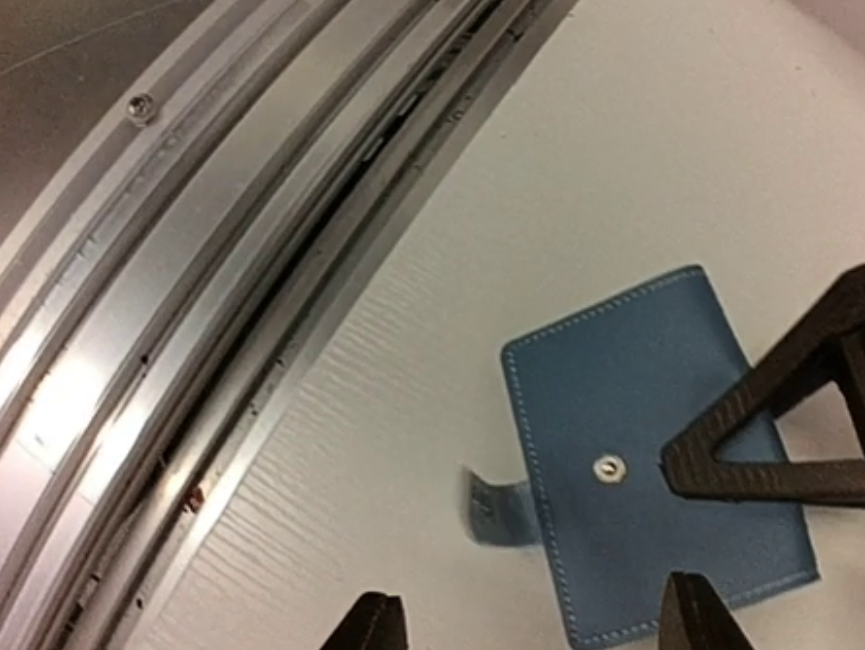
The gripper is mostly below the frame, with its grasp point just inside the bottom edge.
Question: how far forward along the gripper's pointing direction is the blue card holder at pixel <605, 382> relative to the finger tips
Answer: 11.0cm

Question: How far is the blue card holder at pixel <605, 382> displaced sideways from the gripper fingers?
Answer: right: 2.8cm

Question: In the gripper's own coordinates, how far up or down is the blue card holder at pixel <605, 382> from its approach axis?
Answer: down: 3.2cm

